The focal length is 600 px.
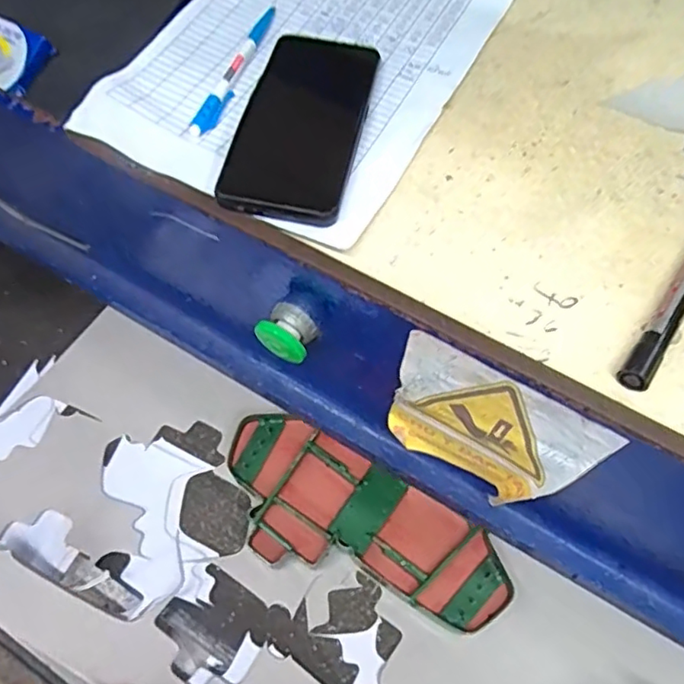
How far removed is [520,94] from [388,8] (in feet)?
0.424

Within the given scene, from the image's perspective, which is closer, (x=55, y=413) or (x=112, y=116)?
(x=112, y=116)

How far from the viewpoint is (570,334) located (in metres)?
0.338

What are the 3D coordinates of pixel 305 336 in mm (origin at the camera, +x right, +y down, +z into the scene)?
(-25, -4, 415)

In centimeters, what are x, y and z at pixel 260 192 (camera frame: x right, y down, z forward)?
(-5.0, -9.0, 36.3)

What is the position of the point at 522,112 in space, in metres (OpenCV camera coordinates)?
(0.126, -0.160, 0.422)

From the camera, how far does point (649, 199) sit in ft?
1.262

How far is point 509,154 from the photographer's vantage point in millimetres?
402

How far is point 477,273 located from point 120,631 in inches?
17.54

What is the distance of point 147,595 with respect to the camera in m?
0.549

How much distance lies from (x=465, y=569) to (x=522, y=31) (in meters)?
0.455

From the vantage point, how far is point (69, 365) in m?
0.671

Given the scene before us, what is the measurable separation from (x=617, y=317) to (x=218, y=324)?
328mm

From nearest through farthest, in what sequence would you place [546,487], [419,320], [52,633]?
1. [419,320]
2. [546,487]
3. [52,633]

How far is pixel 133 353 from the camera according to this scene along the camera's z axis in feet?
2.215

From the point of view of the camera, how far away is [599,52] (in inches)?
17.74

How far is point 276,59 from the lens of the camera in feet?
1.393

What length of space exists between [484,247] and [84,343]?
49.9 centimetres

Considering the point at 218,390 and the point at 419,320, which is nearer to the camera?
the point at 419,320

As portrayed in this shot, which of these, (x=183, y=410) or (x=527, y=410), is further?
(x=183, y=410)

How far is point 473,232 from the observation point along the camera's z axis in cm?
37.2

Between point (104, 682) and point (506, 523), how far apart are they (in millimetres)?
376

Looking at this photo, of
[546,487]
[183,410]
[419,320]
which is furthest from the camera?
[183,410]
